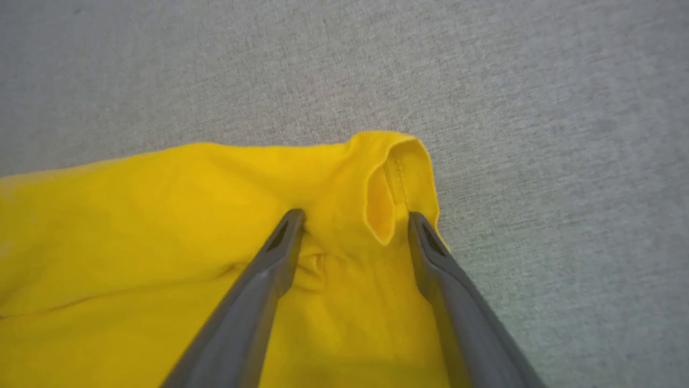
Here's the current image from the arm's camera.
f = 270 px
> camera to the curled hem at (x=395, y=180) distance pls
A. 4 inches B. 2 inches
A.
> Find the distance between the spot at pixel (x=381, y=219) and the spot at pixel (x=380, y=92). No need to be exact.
2 inches
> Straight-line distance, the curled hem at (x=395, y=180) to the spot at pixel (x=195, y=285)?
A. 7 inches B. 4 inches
B.
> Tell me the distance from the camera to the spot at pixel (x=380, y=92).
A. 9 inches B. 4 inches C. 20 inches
B.
